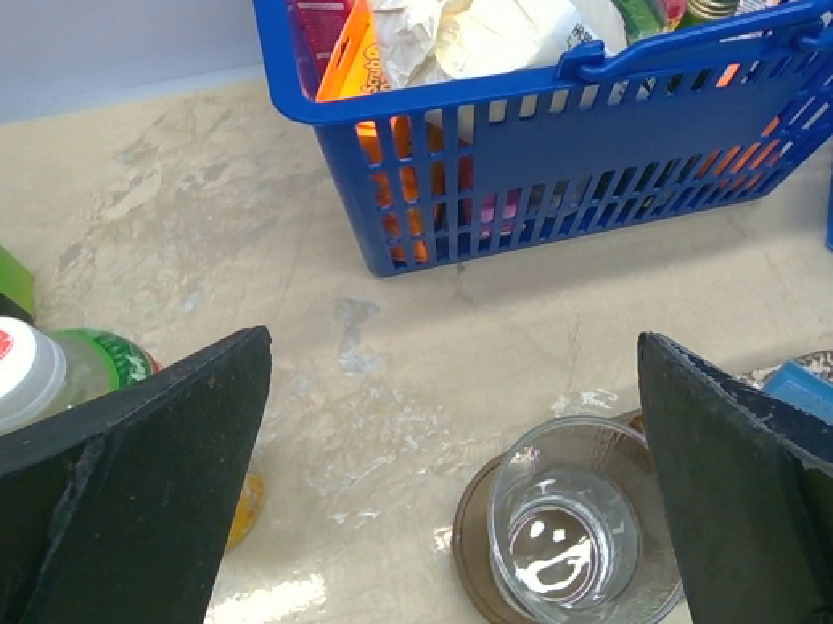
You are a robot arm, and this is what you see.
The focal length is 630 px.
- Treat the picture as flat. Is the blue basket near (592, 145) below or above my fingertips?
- above
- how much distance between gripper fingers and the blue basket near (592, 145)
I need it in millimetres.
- 238 millimeters
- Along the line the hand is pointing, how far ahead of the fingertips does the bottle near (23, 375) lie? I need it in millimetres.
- 10 millimeters
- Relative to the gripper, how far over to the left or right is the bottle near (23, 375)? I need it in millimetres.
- 124 millimeters left
